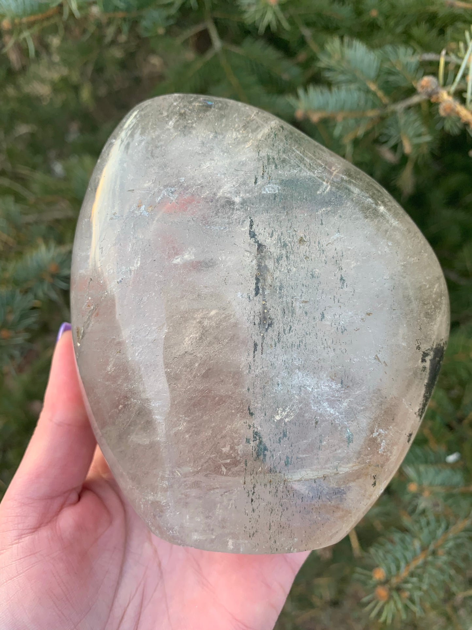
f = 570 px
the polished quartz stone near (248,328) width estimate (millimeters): 113
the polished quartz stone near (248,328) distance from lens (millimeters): 168
